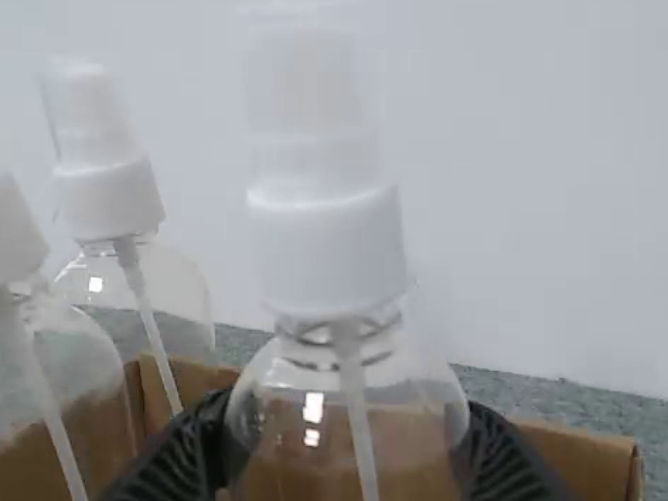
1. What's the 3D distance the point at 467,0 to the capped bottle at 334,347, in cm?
20.2 cm.
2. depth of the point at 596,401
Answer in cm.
27.3 cm.
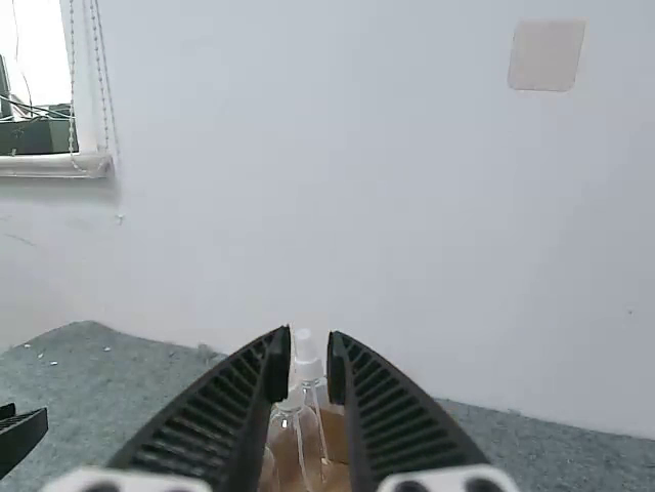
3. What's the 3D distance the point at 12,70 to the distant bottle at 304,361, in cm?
75.9 cm.
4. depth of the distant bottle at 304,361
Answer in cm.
37.6 cm.
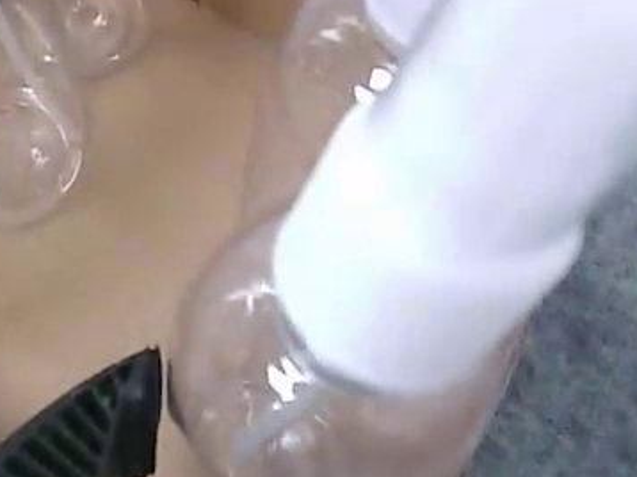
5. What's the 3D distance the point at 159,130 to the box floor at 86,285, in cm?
4.8 cm.
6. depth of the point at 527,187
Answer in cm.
7.1 cm.
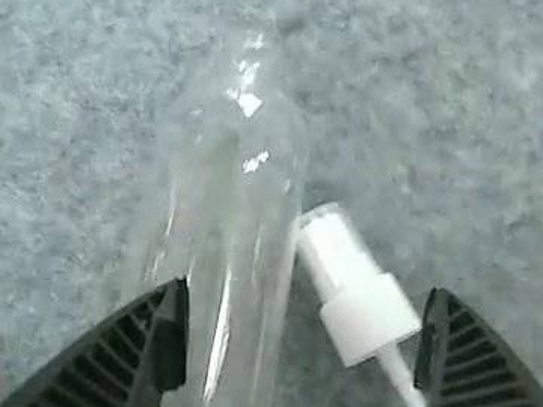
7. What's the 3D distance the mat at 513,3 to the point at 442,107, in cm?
5.3 cm.
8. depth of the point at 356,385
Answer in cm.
19.5 cm.
